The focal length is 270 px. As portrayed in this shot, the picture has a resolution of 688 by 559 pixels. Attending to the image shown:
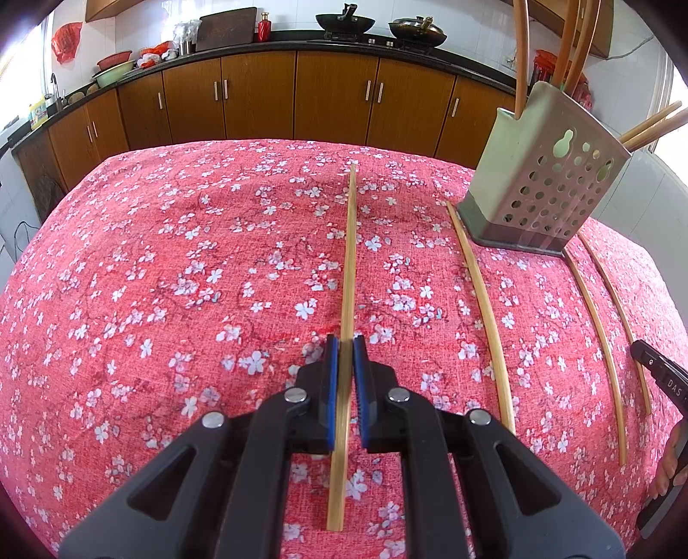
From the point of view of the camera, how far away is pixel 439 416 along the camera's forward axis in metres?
0.073

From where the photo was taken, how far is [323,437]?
6.5 cm

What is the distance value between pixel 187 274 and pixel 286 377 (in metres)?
0.091

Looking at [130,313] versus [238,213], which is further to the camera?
[238,213]

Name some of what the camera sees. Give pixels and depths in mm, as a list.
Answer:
- perforated grey utensil holder (546,181): 145 mm
- table ran brown kitchen cabinets (257,94): 1020 mm
- pink flowered tablecloth (171,267): 147 mm
- bamboo chopstick (349,275): 155 mm

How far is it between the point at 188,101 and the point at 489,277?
157.1 centimetres

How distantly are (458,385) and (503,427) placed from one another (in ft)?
0.216

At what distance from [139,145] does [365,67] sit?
4.712 ft

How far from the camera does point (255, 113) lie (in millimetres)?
1103

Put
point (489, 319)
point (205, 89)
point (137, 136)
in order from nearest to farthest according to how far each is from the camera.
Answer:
1. point (489, 319)
2. point (205, 89)
3. point (137, 136)

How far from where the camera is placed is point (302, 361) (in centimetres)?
12.3

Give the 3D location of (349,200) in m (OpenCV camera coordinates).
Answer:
(0.006, -0.064, 0.206)

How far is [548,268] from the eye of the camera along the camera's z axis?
0.193 m

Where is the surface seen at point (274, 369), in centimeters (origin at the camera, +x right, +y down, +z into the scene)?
(-3.3, 4.2, 11.8)

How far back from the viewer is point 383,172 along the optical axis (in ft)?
0.811

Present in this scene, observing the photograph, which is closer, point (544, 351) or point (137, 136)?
point (544, 351)

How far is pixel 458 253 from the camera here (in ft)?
0.609

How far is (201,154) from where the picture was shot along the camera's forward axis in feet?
0.812
